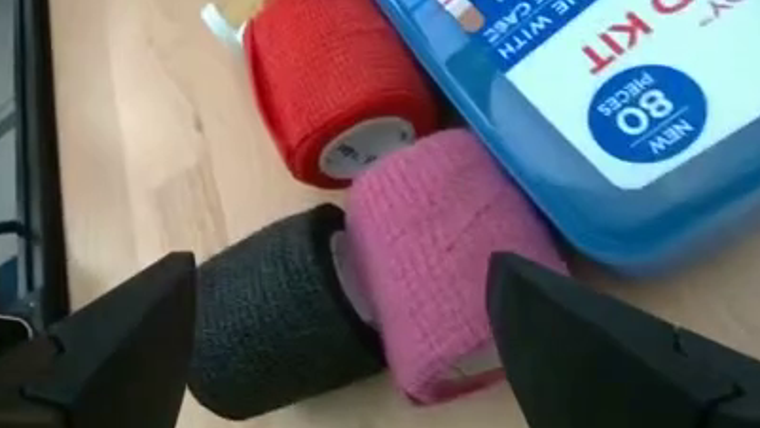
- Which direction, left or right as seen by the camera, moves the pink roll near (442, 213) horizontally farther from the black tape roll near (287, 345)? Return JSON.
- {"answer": "right"}
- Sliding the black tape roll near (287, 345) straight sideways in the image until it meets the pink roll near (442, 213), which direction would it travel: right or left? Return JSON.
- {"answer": "right"}
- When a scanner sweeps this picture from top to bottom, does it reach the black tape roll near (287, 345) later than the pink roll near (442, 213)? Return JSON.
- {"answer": "yes"}
